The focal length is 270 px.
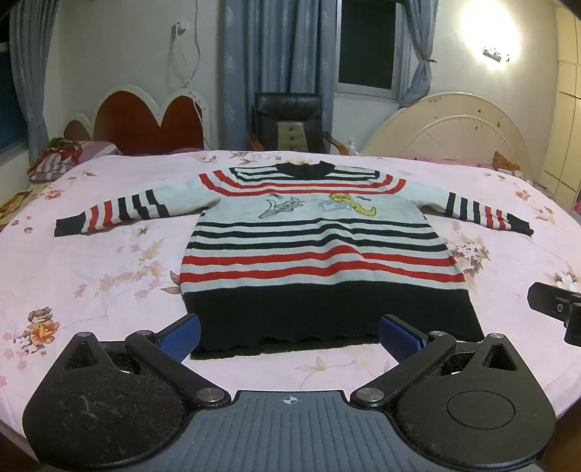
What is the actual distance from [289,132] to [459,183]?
1.20 m

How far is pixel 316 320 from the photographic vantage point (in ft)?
1.00

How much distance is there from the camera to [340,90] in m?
1.77

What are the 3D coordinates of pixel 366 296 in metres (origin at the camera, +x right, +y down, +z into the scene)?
(0.096, 0.056, 0.335)

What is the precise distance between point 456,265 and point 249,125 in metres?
1.73

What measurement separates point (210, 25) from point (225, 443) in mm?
2192

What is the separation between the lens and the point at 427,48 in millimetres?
1406

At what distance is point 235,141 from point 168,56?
891 millimetres

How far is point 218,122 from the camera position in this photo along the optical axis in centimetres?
179.6

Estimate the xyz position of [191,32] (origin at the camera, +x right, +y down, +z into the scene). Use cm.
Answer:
(-72.1, -158.4, 138.0)

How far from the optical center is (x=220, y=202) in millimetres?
533

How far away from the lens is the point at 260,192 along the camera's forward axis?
579mm

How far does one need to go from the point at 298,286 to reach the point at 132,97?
209.8 cm

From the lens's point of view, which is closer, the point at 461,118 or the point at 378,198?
the point at 378,198

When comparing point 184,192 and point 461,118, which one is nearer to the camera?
point 184,192

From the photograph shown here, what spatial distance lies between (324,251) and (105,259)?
0.36m

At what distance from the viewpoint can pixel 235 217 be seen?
0.49 m

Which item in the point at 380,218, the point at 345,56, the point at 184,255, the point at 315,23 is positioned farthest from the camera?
the point at 345,56

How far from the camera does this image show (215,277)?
1.178 ft

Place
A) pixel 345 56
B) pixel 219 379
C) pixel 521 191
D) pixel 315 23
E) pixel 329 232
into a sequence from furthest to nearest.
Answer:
pixel 345 56 > pixel 315 23 > pixel 521 191 > pixel 329 232 > pixel 219 379

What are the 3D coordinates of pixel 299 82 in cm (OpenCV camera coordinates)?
(5.4, -116.1, 159.5)

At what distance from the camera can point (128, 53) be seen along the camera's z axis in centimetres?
137.2

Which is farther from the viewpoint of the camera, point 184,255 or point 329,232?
point 329,232
